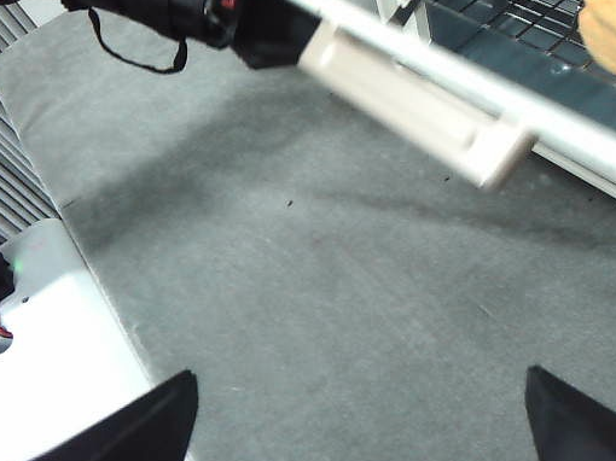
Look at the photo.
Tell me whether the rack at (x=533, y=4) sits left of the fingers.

no

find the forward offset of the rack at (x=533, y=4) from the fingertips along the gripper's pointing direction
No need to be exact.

15 inches

